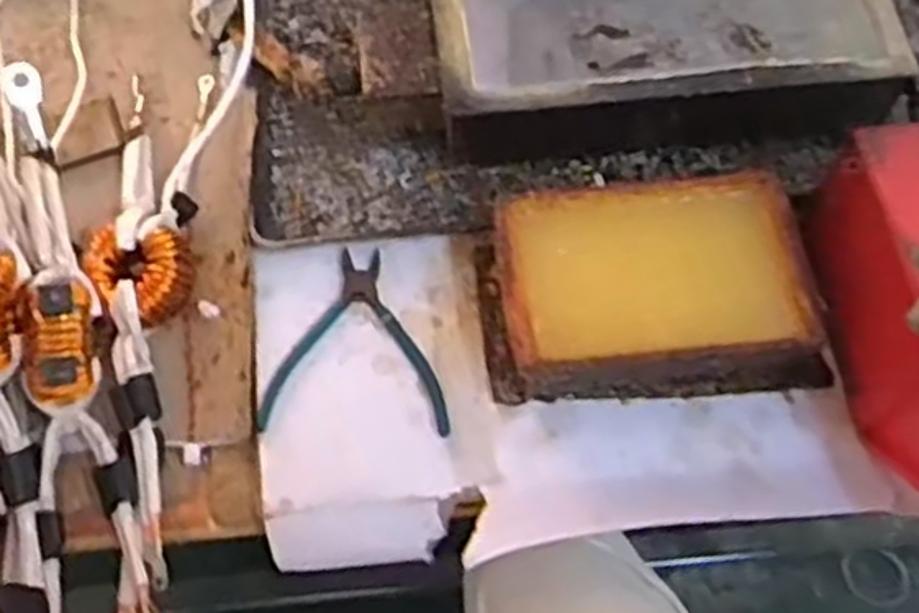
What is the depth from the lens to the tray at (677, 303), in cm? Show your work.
Opposite edges: (480, 307), (812, 278)
Physical size across the line of sight ~ 23.0 cm
Apparent size = sqrt((812 - 480)**2 + (307 - 278)**2) = 333 px
Focal length ~ 990 px
Depth = focal length * physical size / apparent size = 990 * 23.0 / 333 = 68.4 cm
